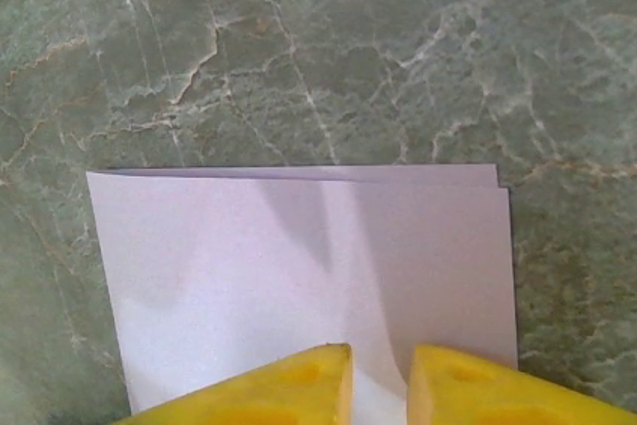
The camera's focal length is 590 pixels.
> What three-part shift, in the hand's frame, reaches the paper @ (234, 275)?
left 3.0 centimeters, up 0.1 centimeters, forward 2.3 centimeters
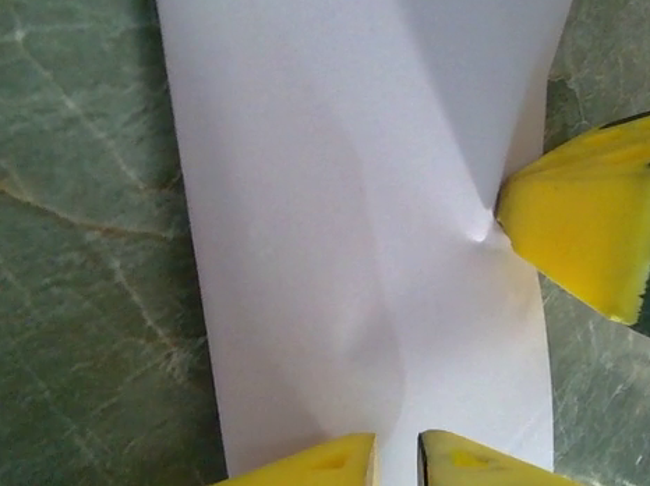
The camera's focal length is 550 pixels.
> What three-part shift, in the hand's frame, reaches the paper @ (357, 66)?
left 0.8 centimeters, up 6.1 centimeters, forward 3.2 centimeters
